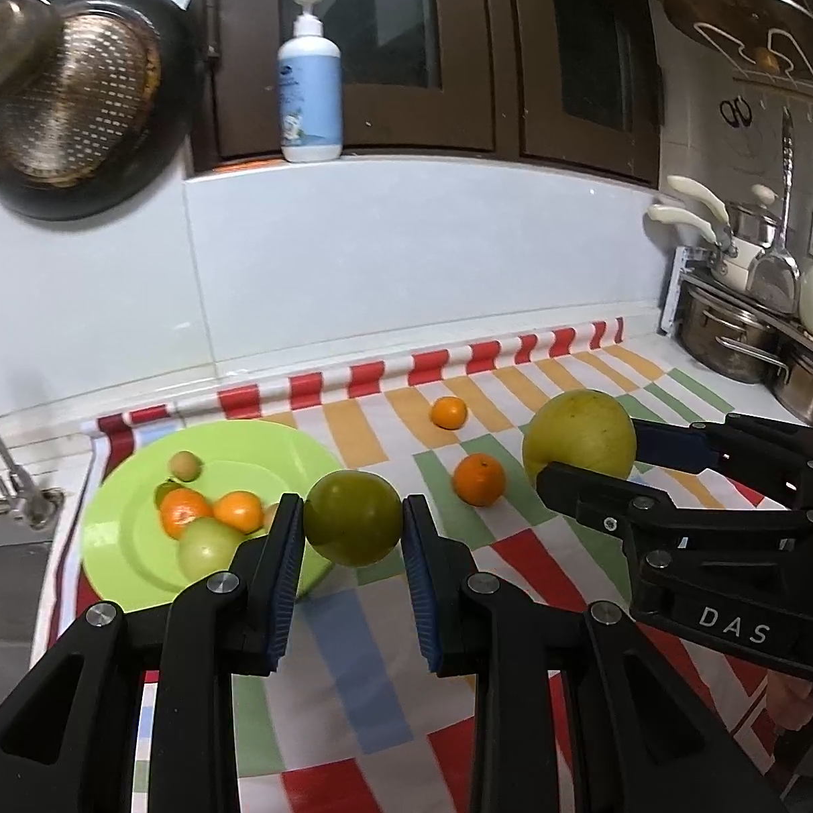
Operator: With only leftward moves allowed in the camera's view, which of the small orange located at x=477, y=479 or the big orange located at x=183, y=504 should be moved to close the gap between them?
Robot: The small orange.
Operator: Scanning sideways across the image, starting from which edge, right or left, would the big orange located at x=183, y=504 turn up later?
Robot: Right.
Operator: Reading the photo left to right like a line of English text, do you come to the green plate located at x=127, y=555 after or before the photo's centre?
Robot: Before.
